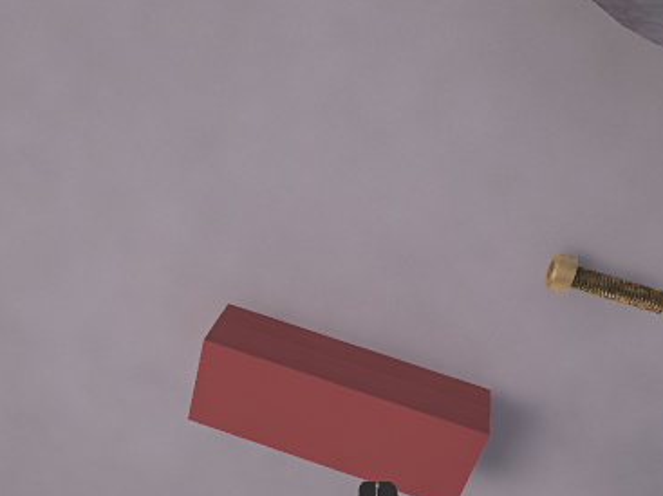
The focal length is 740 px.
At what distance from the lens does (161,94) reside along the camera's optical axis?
0.195 meters

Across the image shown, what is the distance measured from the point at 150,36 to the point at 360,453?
0.123 meters

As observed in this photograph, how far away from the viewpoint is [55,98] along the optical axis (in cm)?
20.2

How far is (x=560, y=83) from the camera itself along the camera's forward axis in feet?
0.575

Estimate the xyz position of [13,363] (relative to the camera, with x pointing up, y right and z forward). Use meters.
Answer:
(-0.039, -0.106, 0.243)

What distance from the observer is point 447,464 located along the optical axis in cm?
19.9

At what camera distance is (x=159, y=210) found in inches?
8.23

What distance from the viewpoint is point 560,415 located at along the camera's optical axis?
0.690 feet

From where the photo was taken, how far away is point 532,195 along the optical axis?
0.187 m

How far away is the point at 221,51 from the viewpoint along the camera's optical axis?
0.188 metres

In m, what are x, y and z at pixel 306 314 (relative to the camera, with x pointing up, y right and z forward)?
(-0.019, -0.007, 0.213)
